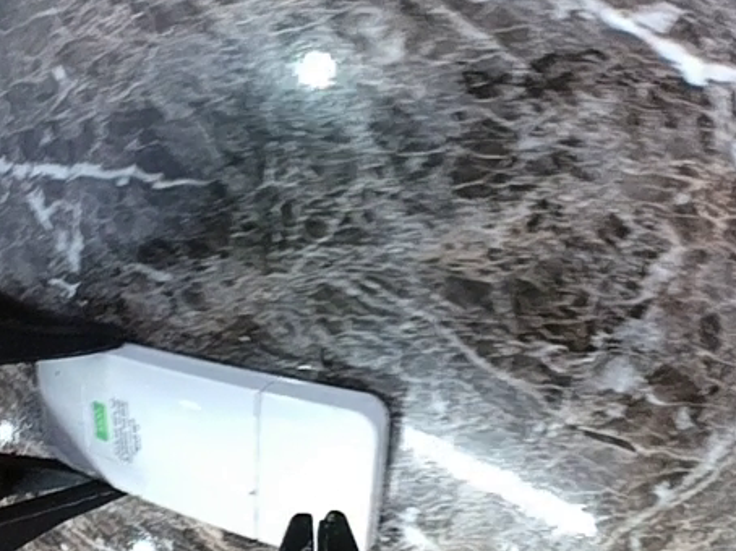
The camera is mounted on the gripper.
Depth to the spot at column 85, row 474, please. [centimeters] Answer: 18.9 cm
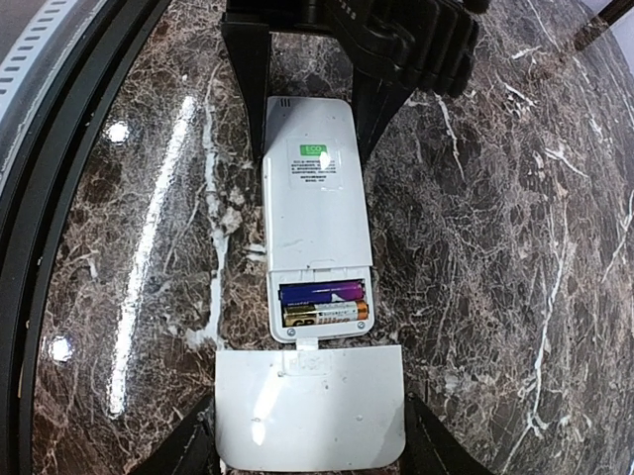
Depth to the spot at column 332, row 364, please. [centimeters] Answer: 8.9 cm
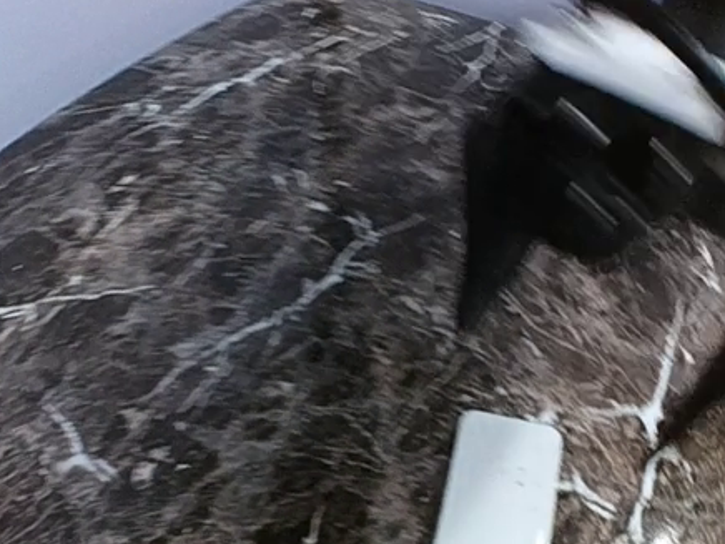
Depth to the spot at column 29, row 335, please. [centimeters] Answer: 33.7 cm
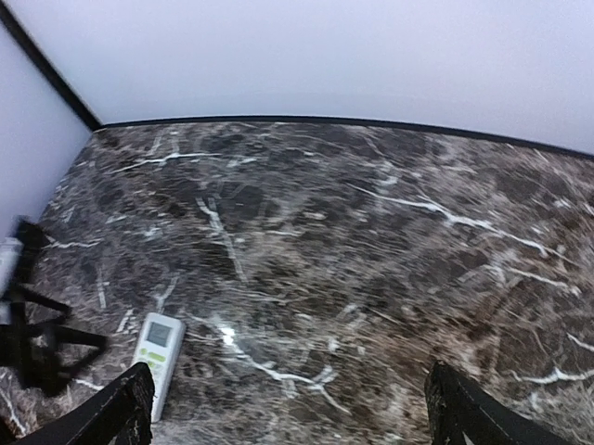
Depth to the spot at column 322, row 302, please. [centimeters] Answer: 35.2 cm
